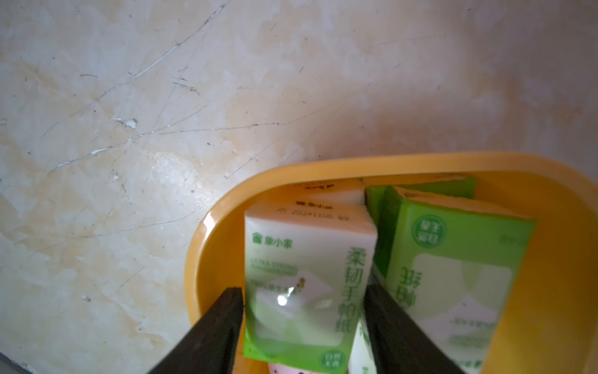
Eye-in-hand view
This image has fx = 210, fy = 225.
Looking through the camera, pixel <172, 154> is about 5 inches away.
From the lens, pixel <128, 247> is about 6 inches away.
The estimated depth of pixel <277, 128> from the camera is 5 inches.
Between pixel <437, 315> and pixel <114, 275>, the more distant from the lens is pixel <114, 275>.
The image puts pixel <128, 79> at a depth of 5 inches.
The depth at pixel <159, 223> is 6 inches.
